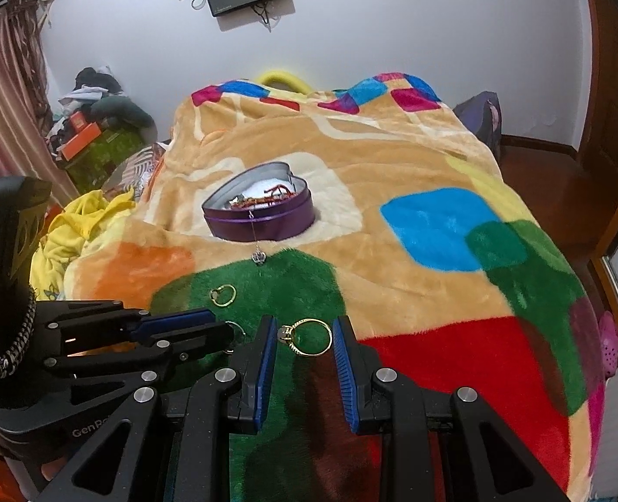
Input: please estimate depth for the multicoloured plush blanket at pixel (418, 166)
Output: Seen from the camera, the multicoloured plush blanket at pixel (418, 166) lies at a depth of 0.262 m.
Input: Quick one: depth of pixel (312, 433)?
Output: Along the camera's viewing axis, pixel (312, 433) is 0.111 m out.
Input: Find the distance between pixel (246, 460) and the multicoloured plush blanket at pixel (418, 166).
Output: The vector from pixel (246, 460) to the multicoloured plush blanket at pixel (418, 166) has a length of 0.293 m.
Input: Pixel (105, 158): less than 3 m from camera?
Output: Yes.
